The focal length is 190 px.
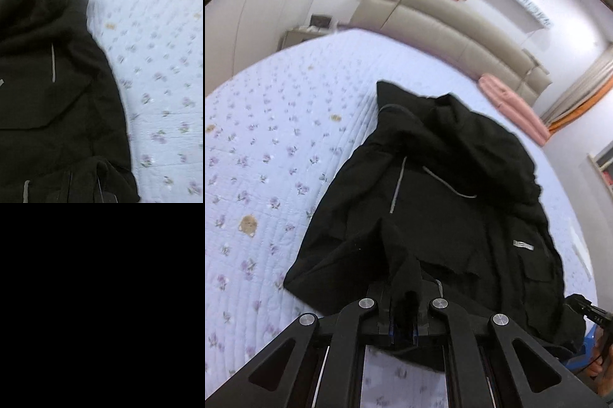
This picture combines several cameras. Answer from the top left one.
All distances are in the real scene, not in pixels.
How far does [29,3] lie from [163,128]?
304mm

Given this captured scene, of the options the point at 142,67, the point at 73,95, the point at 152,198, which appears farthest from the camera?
the point at 142,67

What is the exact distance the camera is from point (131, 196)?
15.9 cm

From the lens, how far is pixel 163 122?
222 mm

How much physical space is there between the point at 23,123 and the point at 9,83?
0.073 metres

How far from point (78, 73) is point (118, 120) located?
0.278 ft

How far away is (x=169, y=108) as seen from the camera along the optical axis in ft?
0.767

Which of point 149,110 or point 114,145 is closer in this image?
point 114,145

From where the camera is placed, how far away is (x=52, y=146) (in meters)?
0.180

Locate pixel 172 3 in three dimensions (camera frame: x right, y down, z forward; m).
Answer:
(0.201, -0.281, 0.441)

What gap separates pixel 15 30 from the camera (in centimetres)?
27.6

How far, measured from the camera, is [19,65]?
0.250 metres

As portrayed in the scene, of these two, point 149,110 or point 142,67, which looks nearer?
point 149,110

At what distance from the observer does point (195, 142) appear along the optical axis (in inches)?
8.09

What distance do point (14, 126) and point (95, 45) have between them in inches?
6.47

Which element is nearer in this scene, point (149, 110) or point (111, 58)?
point (149, 110)

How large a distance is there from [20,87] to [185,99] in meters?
0.224

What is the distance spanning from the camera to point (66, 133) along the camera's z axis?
0.190 meters

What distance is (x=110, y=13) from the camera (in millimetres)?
377

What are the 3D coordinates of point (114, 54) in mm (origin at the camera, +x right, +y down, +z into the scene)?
(23, -77, 294)

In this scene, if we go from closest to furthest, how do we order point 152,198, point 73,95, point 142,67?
1. point 152,198
2. point 73,95
3. point 142,67

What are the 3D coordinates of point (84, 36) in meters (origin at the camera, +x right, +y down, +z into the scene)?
(-0.025, -0.100, 0.272)

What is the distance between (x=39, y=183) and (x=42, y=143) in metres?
0.043
